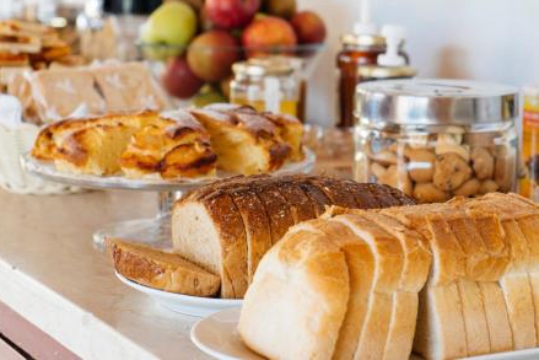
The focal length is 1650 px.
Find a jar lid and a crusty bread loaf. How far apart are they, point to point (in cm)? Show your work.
Jar lid: at (435, 102), depth ≈ 146.8 cm
Crusty bread loaf: at (255, 219), depth ≈ 128.4 cm
Gap across the image ≈ 18.8 cm
Depth gap = 146.8 - 128.4 = 18.4 cm
Distance = √(gap across the image² + depth gap²) = √(18.8² + 18.4²) = 26.3 cm
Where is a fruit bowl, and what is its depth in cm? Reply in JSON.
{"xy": [217, 65], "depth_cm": 202.2}
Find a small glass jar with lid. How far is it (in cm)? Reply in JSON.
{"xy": [437, 136], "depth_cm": 148.5}
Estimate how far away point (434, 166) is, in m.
1.491
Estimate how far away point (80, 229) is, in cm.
160.9
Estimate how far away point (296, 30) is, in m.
2.070
